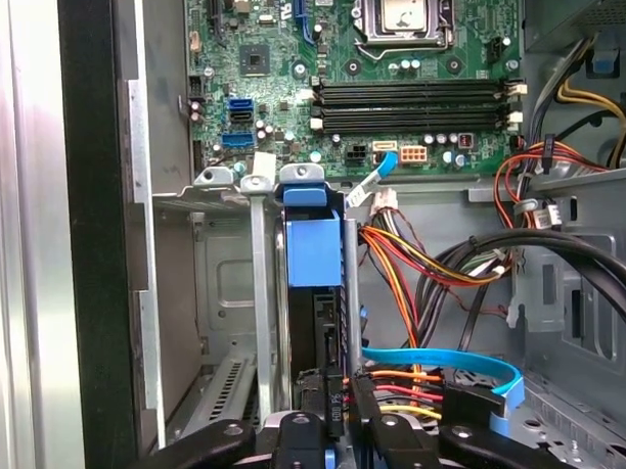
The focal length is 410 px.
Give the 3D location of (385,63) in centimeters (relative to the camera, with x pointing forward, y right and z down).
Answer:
(30.3, 5.4, -12.7)

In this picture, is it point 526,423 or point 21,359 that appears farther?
point 21,359

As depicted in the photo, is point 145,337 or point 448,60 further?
point 448,60

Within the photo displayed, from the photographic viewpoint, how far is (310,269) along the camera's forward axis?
161 millimetres

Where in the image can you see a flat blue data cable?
[441, 361]

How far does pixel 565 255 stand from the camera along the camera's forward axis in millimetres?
232

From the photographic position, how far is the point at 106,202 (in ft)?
0.462

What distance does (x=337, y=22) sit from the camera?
0.988 feet

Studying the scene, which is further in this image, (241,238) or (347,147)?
(241,238)

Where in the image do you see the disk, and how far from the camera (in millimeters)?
[315, 285], 162 millimeters

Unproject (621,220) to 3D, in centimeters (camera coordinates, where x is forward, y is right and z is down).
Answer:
(21.8, 16.6, -0.8)

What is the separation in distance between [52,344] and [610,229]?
0.394m

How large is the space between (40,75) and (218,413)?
28.9 cm

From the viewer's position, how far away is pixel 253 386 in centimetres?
25.1

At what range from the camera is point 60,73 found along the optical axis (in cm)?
13.9

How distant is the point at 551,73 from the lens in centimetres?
31.6

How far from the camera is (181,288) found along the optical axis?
0.883 ft

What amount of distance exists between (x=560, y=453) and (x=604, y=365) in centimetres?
6.7

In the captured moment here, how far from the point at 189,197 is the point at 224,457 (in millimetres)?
112
